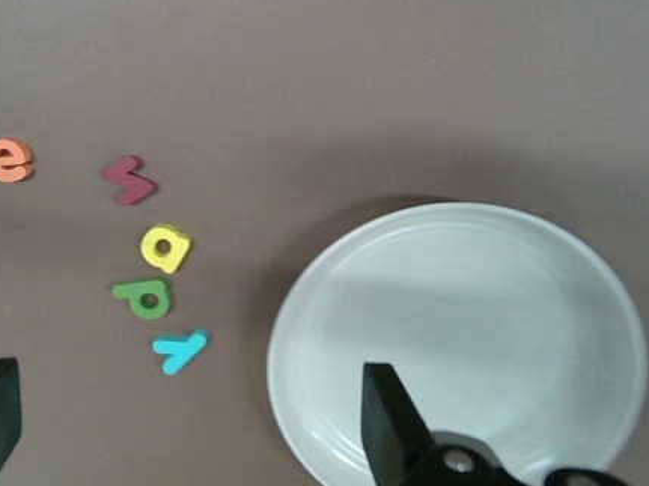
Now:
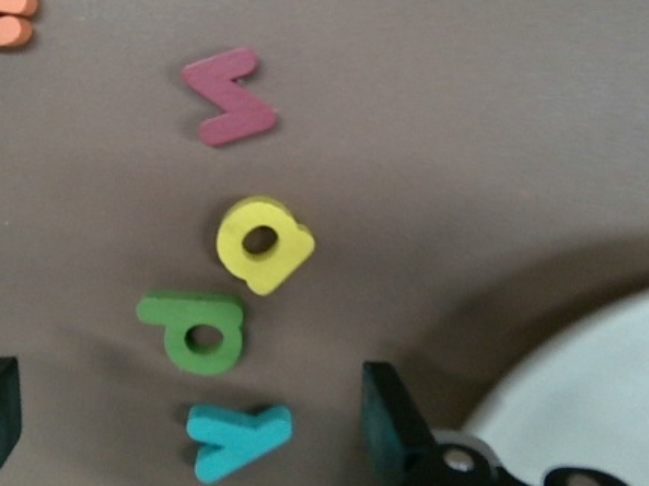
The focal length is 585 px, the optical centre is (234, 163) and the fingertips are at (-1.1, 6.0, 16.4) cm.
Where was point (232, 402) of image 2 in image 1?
[173, 330]
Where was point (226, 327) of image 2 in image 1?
[158, 292]
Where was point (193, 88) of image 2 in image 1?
[113, 179]
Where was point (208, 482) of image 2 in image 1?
[171, 374]
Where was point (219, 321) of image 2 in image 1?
[154, 290]
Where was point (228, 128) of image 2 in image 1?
[134, 194]
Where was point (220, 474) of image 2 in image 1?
[176, 368]
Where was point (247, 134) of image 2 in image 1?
[145, 195]
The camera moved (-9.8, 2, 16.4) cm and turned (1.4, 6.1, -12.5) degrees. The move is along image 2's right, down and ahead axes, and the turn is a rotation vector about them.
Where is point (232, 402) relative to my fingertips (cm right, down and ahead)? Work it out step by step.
Match in image 1: (173, 330)
Lens distortion: small
Without the rotation = (173, 330) rotated by (-1.4, -6.1, 12.5) degrees = (71, 324)
Parallax in x = 71 − 232 = -161 px
Pixels from centre = 71 − 234 = -163 px
Depth = (focal length × move right − pixels from centre × move ahead) ÷ parallax = (585 × (-9.8) − (-163) × 16.4) ÷ (-161) = (-5733 − (-2673.2)) ÷ (-161) = -3059.8 ÷ (-161) = 19.0 cm
Right of the camera = (x − centre x) × depth ÷ focal length = (232 − 234) × 19.0 ÷ 585 = -0.1 cm
Down from the camera = (y − centre y) × depth ÷ focal length = (402 − 163) × 19.0 ÷ 585 = 7.8 cm
Offset = (right, down, depth) − fingertips = (-0.1, 7.8, 19.0) − (-1.1, 6.0, 16.4) = (1.0, 1.8, 2.6) cm
Between the fingers? no
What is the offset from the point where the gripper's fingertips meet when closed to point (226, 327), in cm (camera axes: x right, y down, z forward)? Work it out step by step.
Match in image 1: (158, 292)
Lens distortion: small
Without the rotation = (158, 292) rotated by (-1.4, -6.1, 12.5) degrees = (65, 283)
Parallax in x = 65 − 226 = -161 px
Pixels from centre = 65 − 234 = -169 px
Depth = (focal length × move right − pixels from centre × move ahead) ÷ parallax = (585 × (-9.8) − (-169) × 16.4) ÷ (-161) = (-5733 − (-2771.6)) ÷ (-161) = -2961.4 ÷ (-161) = 18.4 cm
Right of the camera = (x − centre x) × depth ÷ focal length = (226 − 234) × 18.4 ÷ 585 = -0.3 cm
Down from the camera = (y − centre y) × depth ÷ focal length = (327 − 163) × 18.4 ÷ 585 = 5.2 cm
Offset = (right, down, depth) − fingertips = (-0.3, 5.2, 18.4) − (-1.1, 6.0, 16.4) = (0.8, -0.8, 2.0) cm
Between the fingers? no
